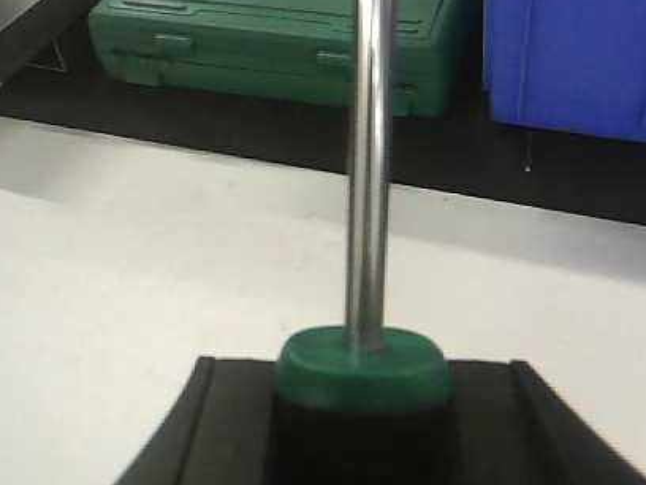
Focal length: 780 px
Is the surface at (374,338) further away from the camera than the surface at (255,198)?
A. No
B. Yes
A
When you look at this photo, can you tell me which of the two, the surface at (583,474) or the surface at (315,301), is positioned farther away from the camera that took it?
A. the surface at (315,301)
B. the surface at (583,474)
A
Find the depth of the surface at (475,206).
A. 17.2in
B. 11.3in
C. 26.1in
C
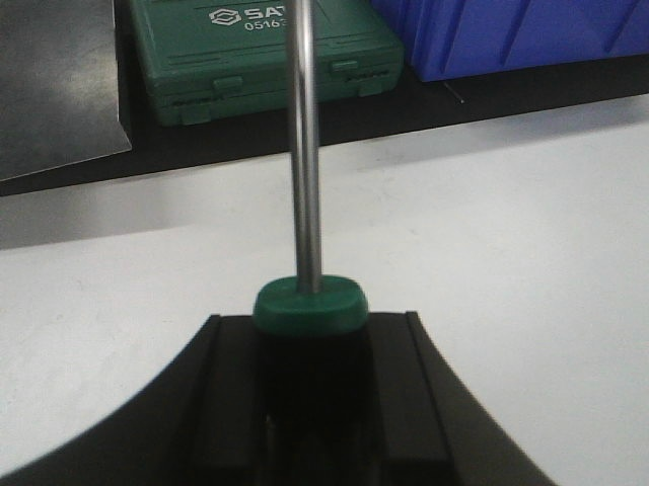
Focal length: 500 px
Is the surface at (520,418) further away from the camera than the surface at (201,447)?
A. Yes
B. No
A
When you look at this photo, can you tell me which of the two, the surface at (91,462) or the surface at (554,142), is positioned farther away from the camera that took it?
A. the surface at (91,462)
B. the surface at (554,142)
B
Find the depth of the surface at (359,430).
A. 1.1in
B. 3.6in
C. 0.6in
D. 2.0in
B
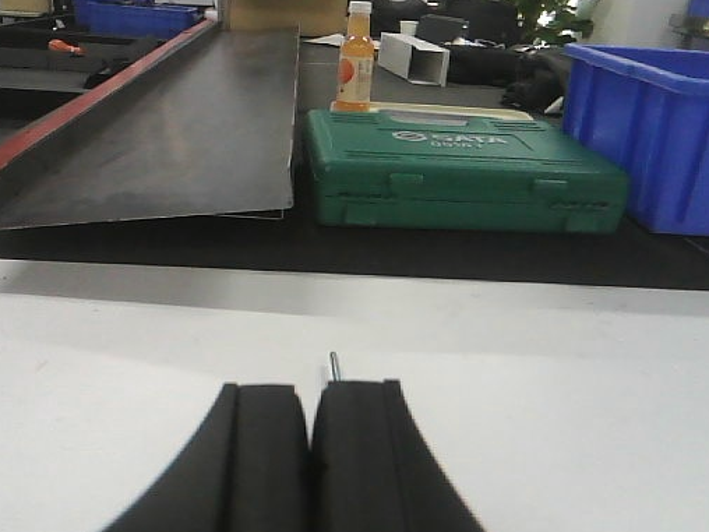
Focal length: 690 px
Is the surface at (508,503) further away from the camera than the surface at (402,345)?
A. Yes
B. No
B
When you look at this photo, can you tell me which of the two, the surface at (370,228) or the surface at (665,501), is positioned farther away from the camera that took it?
A. the surface at (370,228)
B. the surface at (665,501)
A
Find the depth of the surface at (511,309).
A. 73.9in
B. 44.6in
C. 16.2in
D. 26.9in
D
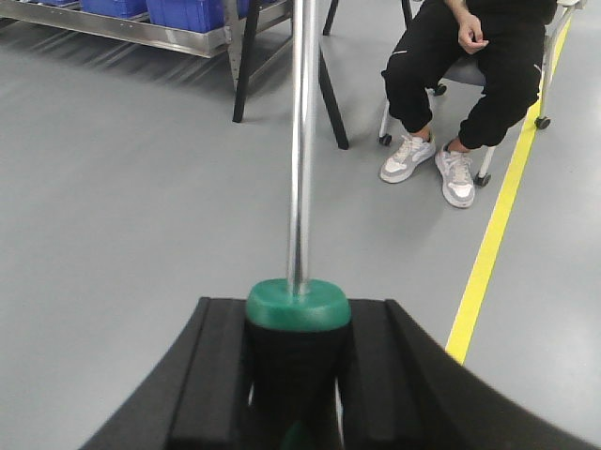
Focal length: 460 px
Find the depth of the surface at (100,322).
A. 33.7in
B. 56.0in
B
